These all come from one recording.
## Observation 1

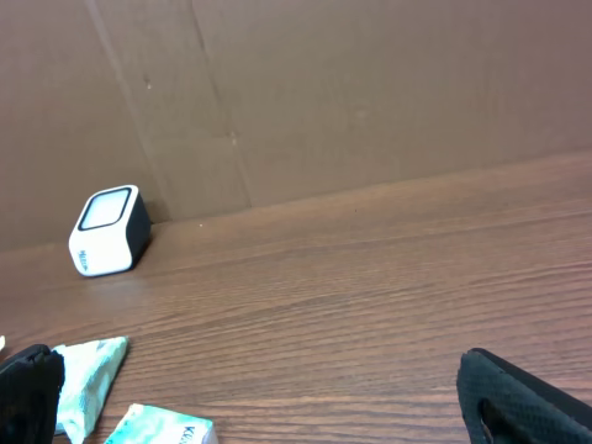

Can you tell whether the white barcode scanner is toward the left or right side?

Left.

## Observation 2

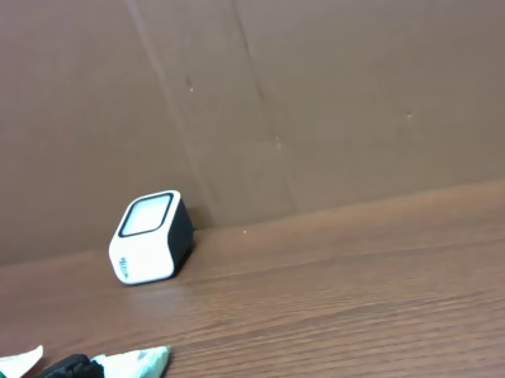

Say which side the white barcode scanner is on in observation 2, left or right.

Left.

